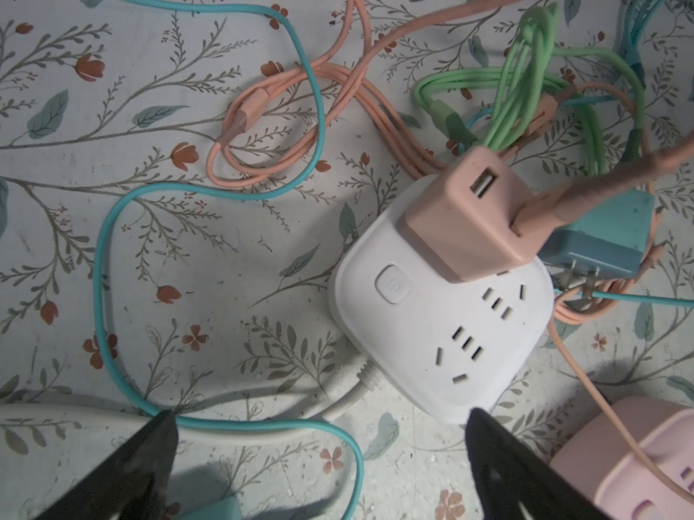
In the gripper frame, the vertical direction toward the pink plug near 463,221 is up.
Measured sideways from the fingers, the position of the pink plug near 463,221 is 5.2cm to the right.
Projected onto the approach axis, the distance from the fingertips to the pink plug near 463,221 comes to 3.6cm.
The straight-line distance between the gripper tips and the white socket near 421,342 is 6.7cm.
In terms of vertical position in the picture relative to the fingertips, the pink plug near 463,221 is further up.
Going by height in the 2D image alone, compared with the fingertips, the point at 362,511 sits lower.
